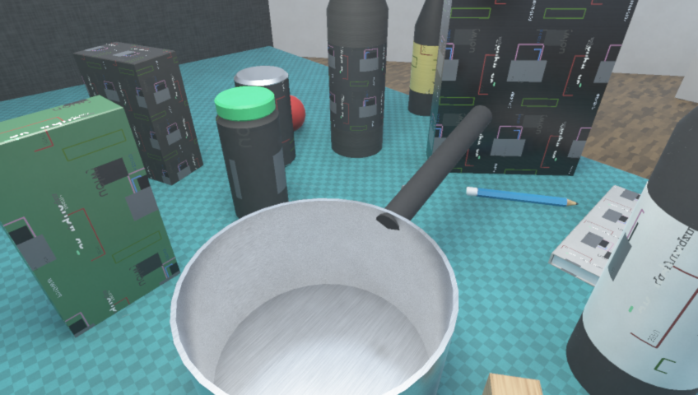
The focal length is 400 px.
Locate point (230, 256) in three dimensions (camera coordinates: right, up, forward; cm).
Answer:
(-8.7, -4.4, 29.5)

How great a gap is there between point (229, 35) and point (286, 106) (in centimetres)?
60.0

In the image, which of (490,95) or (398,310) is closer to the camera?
(398,310)

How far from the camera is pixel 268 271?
1.091ft

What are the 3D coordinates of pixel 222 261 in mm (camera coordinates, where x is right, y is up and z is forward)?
(-92, -46, 289)

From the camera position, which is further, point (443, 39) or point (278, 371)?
point (443, 39)

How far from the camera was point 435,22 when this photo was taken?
23.48 inches

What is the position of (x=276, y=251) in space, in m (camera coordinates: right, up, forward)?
(-0.059, -0.044, 0.327)

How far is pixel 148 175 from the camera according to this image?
516mm

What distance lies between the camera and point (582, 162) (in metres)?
0.547

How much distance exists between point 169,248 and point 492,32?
1.280 ft

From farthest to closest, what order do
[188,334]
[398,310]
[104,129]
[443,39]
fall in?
1. [443,39]
2. [398,310]
3. [104,129]
4. [188,334]

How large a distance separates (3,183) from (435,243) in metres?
0.276

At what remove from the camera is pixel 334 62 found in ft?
1.635

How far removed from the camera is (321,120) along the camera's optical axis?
2.188ft

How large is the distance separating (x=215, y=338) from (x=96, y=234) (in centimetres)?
12.1

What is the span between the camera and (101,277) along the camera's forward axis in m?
0.319

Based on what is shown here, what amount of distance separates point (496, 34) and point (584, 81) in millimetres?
118

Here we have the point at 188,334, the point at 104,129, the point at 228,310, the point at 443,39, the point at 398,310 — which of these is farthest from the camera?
the point at 443,39

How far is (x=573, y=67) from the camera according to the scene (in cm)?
44.1

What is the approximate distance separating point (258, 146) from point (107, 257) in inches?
6.18

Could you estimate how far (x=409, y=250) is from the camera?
11.74 inches

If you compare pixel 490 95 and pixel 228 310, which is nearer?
pixel 228 310
